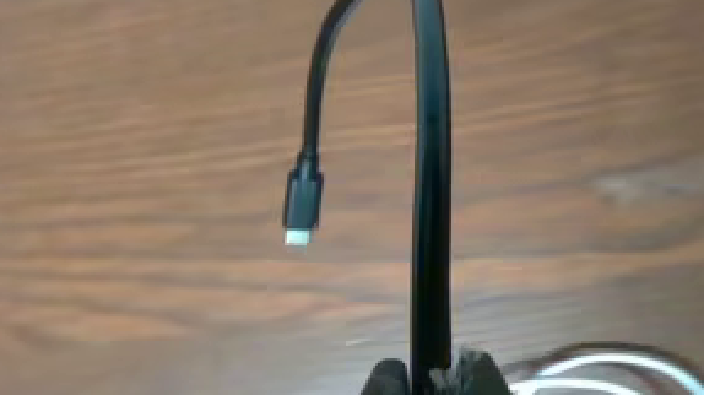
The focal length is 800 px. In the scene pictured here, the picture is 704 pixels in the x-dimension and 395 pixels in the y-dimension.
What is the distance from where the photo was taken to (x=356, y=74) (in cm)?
39.0

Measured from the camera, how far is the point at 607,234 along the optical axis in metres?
0.357

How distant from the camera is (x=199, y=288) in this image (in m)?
0.409

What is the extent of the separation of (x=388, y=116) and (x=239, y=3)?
0.325ft

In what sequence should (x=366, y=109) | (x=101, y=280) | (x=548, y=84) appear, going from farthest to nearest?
1. (x=101, y=280)
2. (x=366, y=109)
3. (x=548, y=84)

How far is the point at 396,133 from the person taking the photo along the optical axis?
384 millimetres

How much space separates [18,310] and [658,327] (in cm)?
32.3

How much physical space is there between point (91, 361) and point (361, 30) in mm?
218

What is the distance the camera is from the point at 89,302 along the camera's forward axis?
0.426 metres

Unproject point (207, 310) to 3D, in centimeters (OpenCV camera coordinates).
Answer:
(-7.1, 5.6, 40.8)

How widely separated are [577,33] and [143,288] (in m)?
0.250

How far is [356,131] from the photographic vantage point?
15.34 inches

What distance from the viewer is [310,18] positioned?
39.8 centimetres

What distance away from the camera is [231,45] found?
1.340 feet

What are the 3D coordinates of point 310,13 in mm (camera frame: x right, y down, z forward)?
(-20, -92, 398)

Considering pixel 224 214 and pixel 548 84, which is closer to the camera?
pixel 548 84

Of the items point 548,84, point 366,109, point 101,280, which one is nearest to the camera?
point 548,84

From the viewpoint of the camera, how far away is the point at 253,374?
0.401 m

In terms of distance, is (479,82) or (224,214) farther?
(224,214)

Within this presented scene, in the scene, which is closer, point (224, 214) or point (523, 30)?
point (523, 30)

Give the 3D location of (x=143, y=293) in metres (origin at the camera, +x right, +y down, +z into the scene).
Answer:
(-0.105, 0.048, 0.418)

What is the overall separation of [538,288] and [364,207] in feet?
0.298

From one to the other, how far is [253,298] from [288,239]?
0.113 ft
